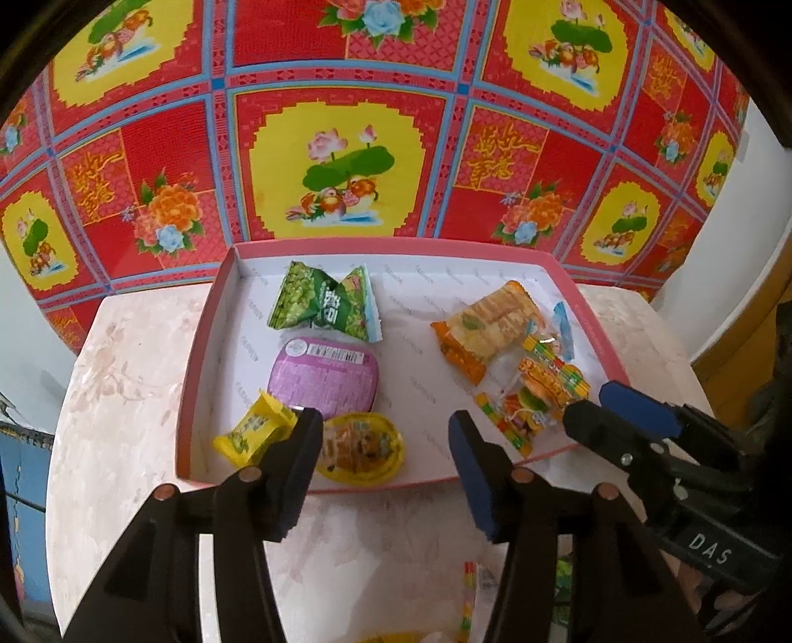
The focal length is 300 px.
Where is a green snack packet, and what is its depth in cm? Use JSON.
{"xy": [312, 298], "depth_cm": 18.2}
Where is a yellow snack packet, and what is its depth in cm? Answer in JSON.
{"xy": [268, 423], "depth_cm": 13.7}
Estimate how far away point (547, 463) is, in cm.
15.8
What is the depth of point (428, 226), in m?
0.225
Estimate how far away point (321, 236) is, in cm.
21.5
